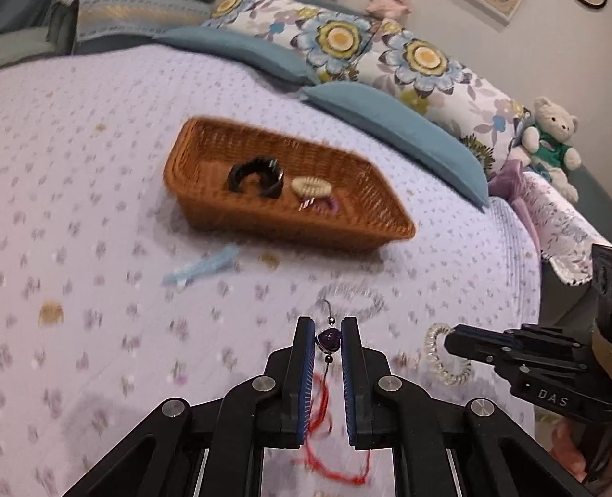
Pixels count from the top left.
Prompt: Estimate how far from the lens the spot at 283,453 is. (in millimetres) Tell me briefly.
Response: It's 160 mm away.

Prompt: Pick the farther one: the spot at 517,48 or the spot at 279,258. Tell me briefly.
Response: The spot at 517,48 is further.

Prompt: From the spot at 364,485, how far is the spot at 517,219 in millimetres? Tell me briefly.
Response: It comes to 785 mm.

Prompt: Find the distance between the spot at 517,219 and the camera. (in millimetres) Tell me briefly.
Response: About 665 mm from the camera.

